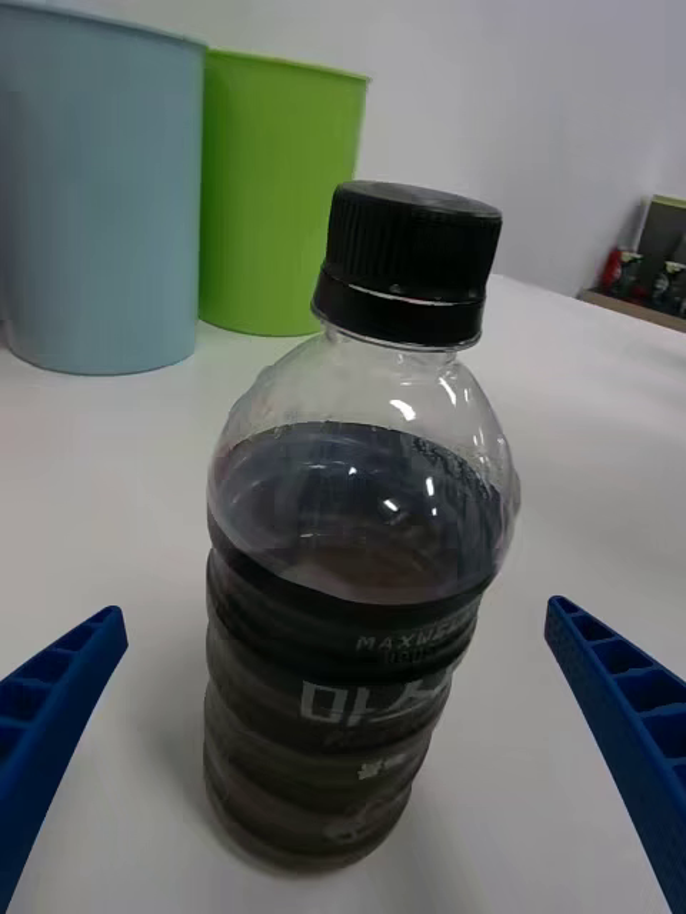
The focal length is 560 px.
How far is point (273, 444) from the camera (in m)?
0.108
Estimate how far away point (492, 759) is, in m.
0.204
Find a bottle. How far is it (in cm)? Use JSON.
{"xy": [358, 519], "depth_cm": 10.0}
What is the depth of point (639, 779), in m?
0.097
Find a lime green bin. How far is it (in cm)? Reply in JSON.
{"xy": [272, 153], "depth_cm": 45.3}
